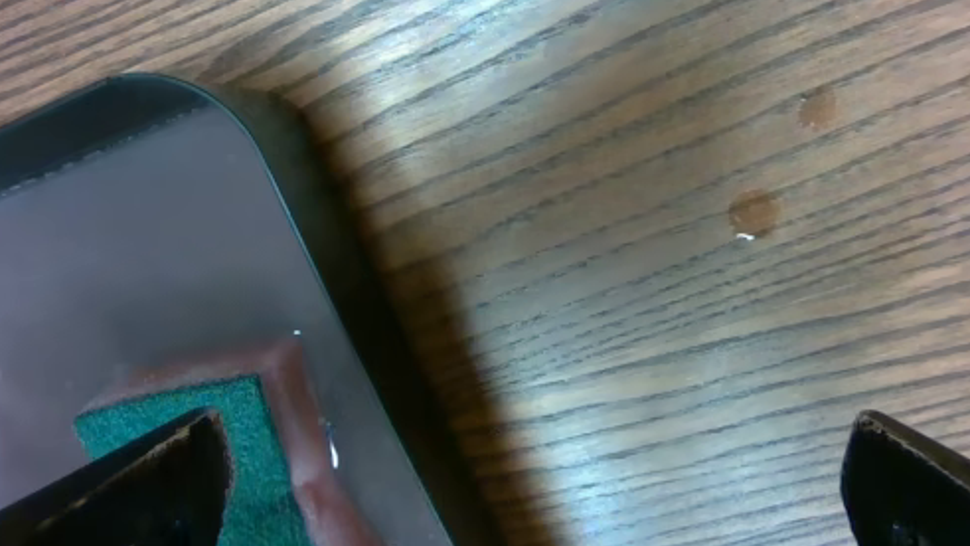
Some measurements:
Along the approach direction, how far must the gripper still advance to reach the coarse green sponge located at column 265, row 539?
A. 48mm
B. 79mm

A

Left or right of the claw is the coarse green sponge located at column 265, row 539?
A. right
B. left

B

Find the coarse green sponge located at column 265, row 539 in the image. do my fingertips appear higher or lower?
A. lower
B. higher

B

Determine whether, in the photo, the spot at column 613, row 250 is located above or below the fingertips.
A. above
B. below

A

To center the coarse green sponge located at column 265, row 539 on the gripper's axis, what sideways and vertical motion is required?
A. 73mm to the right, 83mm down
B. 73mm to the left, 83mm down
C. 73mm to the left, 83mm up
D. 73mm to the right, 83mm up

B

